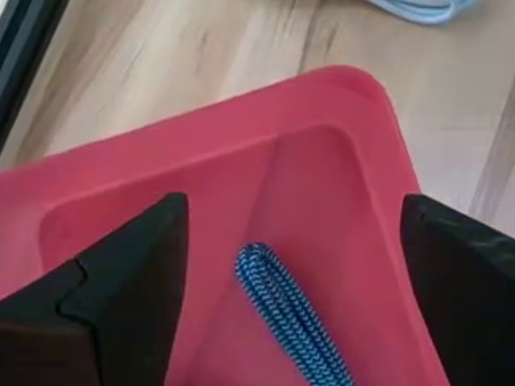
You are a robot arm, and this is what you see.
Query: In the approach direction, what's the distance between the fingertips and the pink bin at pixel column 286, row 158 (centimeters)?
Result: 13.6
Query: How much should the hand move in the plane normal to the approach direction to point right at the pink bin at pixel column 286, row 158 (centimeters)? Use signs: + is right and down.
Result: (0.7, 4.6)
